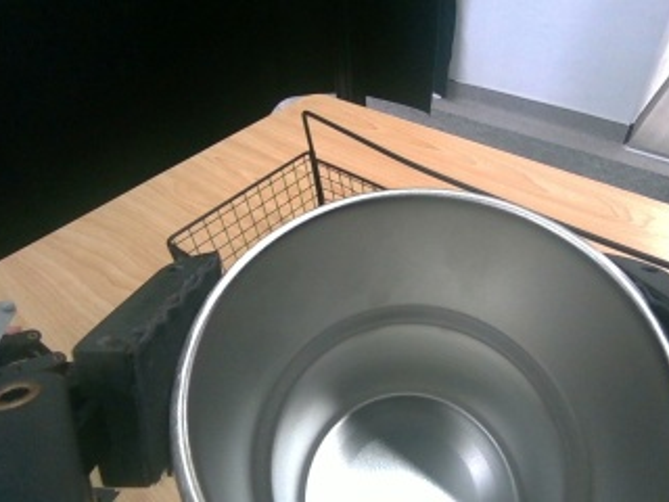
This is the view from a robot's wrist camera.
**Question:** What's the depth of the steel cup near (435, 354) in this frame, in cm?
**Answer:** 9.6 centimeters.

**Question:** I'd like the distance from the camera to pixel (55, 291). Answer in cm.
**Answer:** 42.2 centimeters.

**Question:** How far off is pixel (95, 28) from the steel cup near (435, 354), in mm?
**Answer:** 1248 millimeters.

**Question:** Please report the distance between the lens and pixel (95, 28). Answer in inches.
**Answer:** 42.2 inches.

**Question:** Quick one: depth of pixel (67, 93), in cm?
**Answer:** 108.6 centimeters.

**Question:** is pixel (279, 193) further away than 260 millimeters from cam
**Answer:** Yes.

